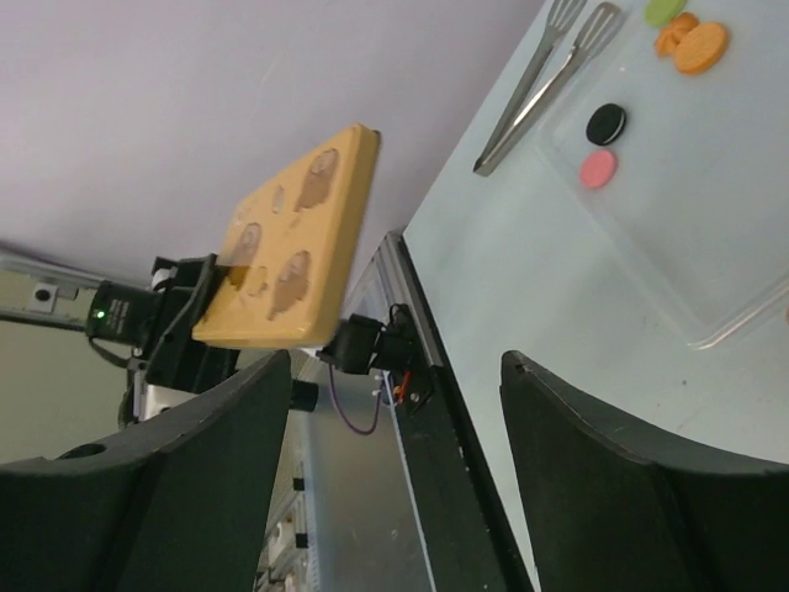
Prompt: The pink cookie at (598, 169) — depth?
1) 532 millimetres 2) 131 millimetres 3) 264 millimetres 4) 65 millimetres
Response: 1

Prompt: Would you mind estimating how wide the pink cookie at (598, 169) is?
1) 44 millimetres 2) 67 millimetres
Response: 1

